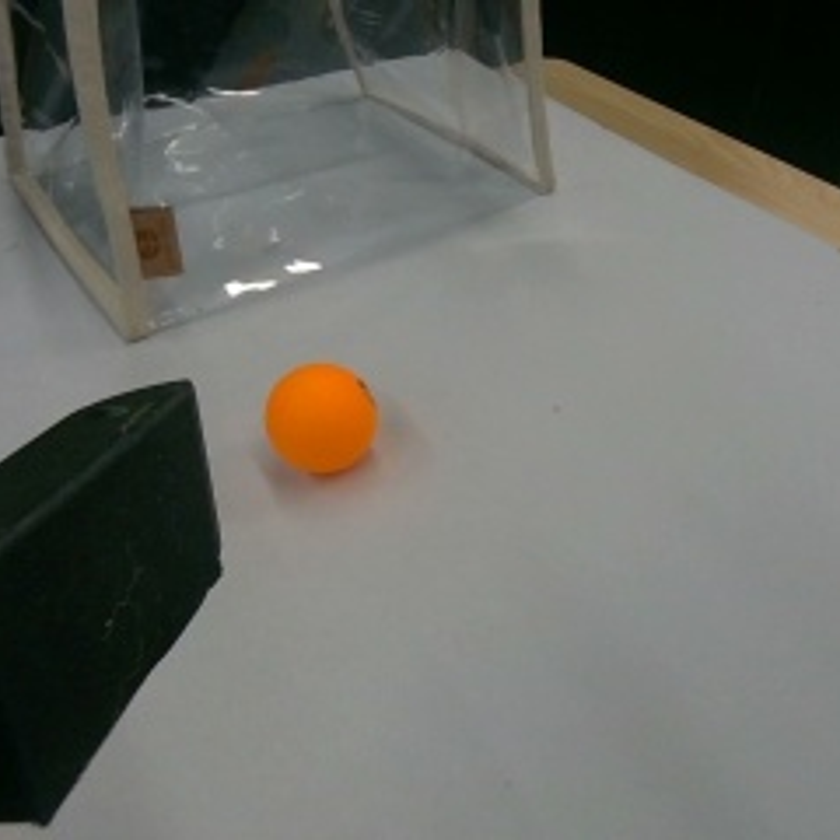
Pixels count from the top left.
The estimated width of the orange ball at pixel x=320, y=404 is 1.5 inches.
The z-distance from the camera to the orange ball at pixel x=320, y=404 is 10.4 inches.
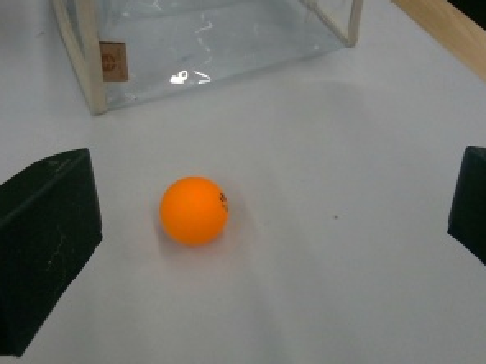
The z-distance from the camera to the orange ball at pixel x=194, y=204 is 7.7 inches.
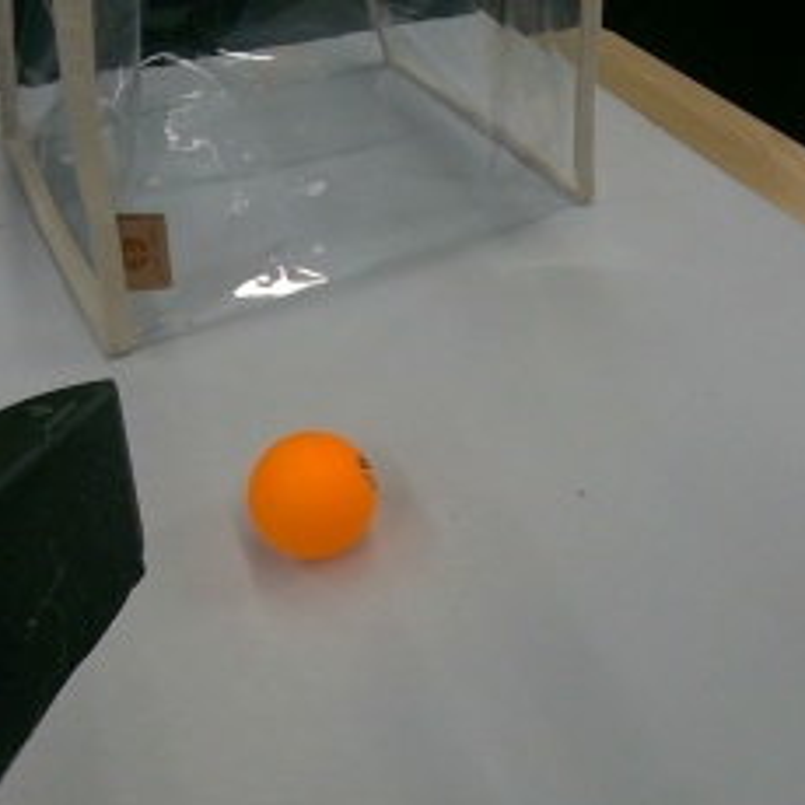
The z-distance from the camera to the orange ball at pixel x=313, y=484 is 8.9 inches.
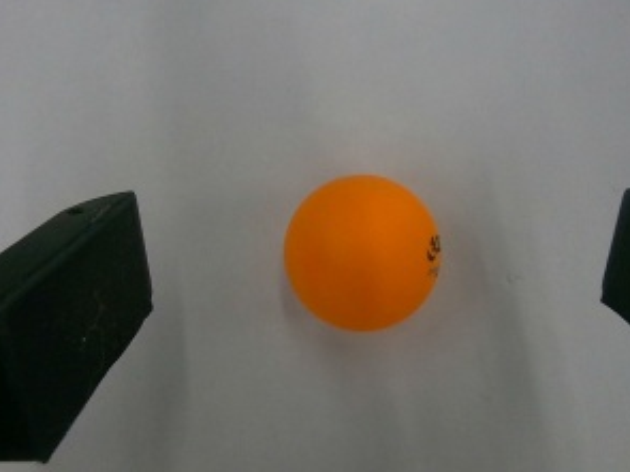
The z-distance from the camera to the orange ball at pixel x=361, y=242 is 4.1 inches.
